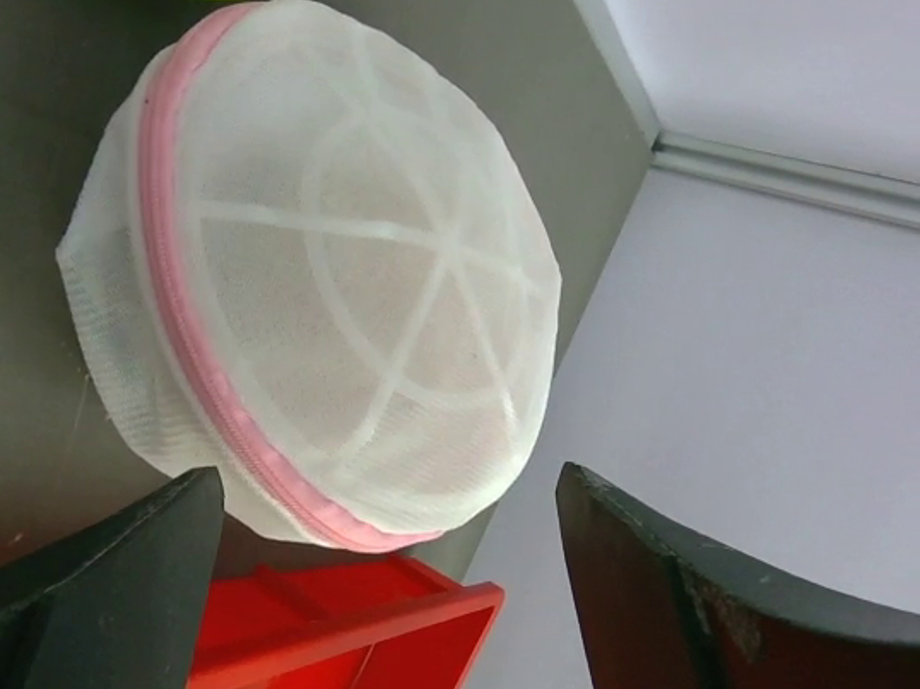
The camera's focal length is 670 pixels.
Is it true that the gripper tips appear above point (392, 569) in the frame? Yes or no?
yes

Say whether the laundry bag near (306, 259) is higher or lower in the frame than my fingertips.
higher

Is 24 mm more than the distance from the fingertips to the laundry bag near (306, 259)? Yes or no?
no

